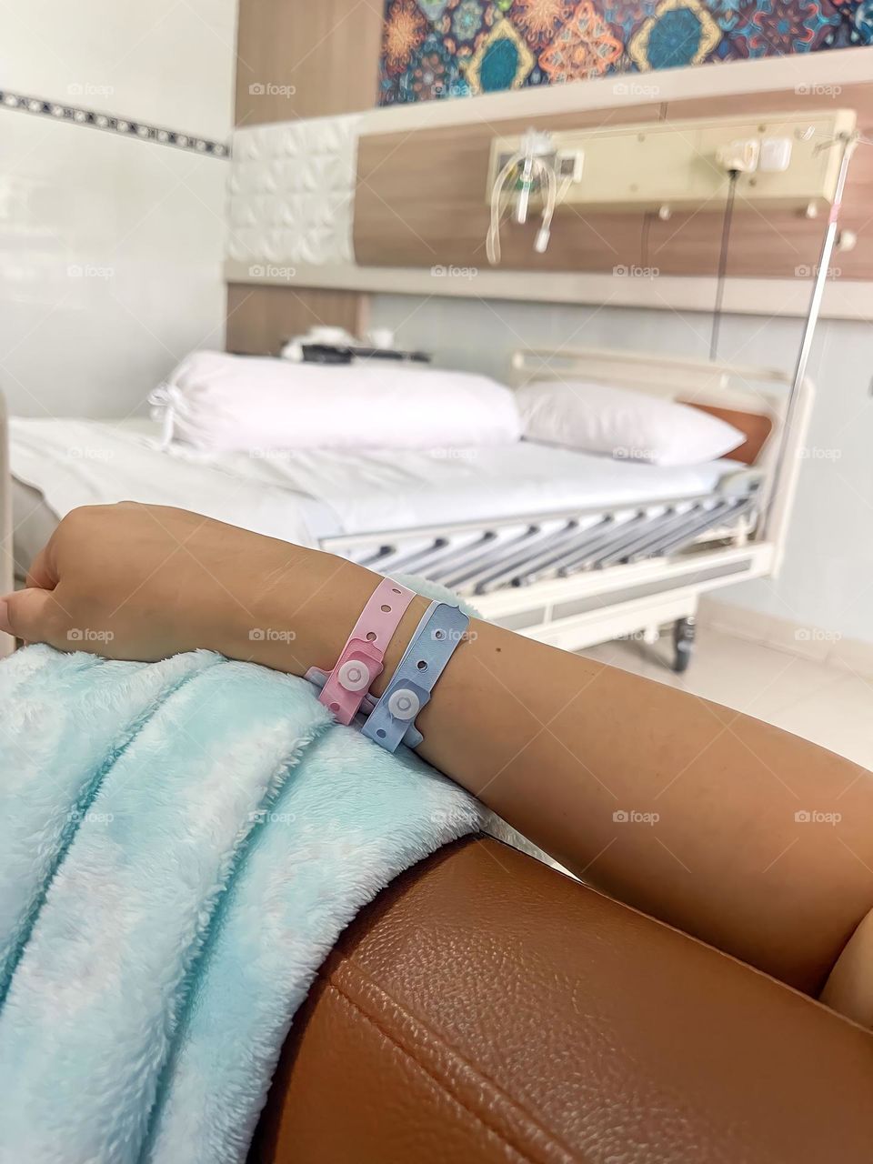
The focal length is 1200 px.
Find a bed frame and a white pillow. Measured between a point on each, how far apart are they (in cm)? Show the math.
Bed frame: pixel (624, 540), depth ≈ 251.7 cm
White pillow: pixel (331, 404), depth ≈ 260.4 cm
Gap across the image ≈ 68.8 cm
Depth gap = 260.4 - 251.7 = 8.7 cm
Total distance = √(gap across the image² + depth gap²) = √(68.8² + 8.7²) = 69.3 cm
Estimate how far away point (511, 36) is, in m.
3.407
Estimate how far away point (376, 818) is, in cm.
104.9
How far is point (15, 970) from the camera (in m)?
1.051
